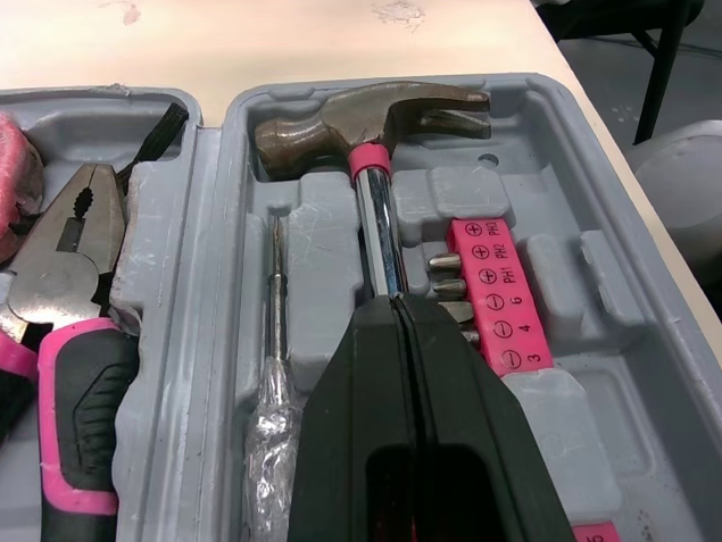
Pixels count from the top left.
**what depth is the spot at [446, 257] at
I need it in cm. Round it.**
Estimated at 12 centimetres.

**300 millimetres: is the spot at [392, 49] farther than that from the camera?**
no

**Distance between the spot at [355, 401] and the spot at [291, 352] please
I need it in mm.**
About 43 millimetres.

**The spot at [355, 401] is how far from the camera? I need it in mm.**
The depth is 63 millimetres.

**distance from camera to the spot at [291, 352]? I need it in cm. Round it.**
I'd estimate 10 centimetres.

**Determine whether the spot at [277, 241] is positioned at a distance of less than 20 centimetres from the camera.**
yes

